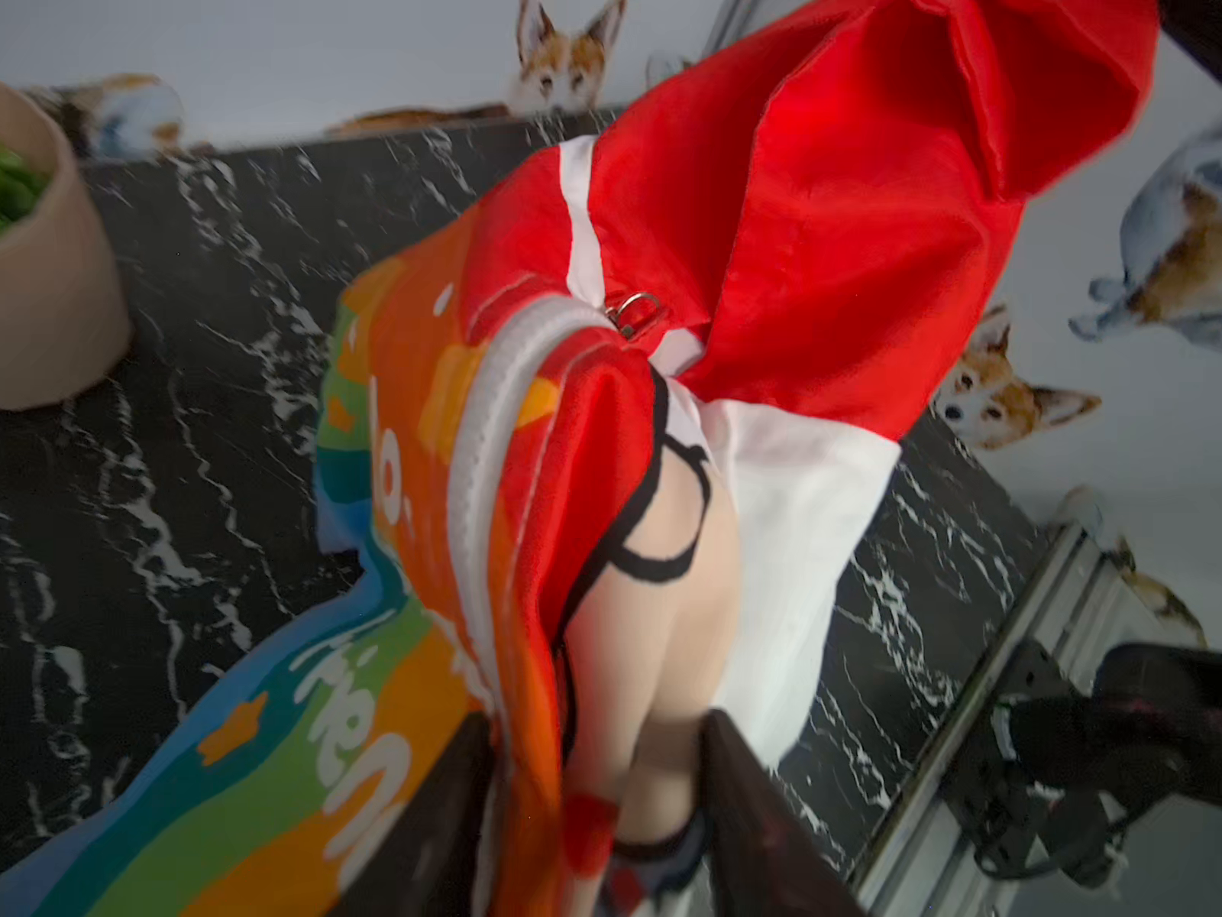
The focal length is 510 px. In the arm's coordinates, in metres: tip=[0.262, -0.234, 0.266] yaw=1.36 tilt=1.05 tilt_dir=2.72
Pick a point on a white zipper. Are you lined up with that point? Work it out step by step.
White zipper: pixel (487, 444)
Spot straight below the gripper: (603, 738)
Offset right in the image ≈ -0.030 m
Offset up in the image ≈ 0.038 m
Image right, in the arm's axes = (cos(yaw), sin(yaw)) = (cos(1.36), sin(1.36)) = (0.209, 0.978)
Image up, in the arm's axes = (-sin(yaw), cos(yaw)) = (-0.978, 0.209)
Move = offset right * image right + offset up * image up = -0.030 * (0.209, 0.978) + 0.038 * (-0.978, 0.209) = (-0.043, -0.021) m
Goal = tip + move = (0.262, -0.234) + (-0.043, -0.021) = (0.219, -0.255) m
Distance to move = sqrt((-0.043)^2 + (-0.021)^2) = 0.048 m
Lined up (within 0.02 m)? 0.048 >= 0.02, so no
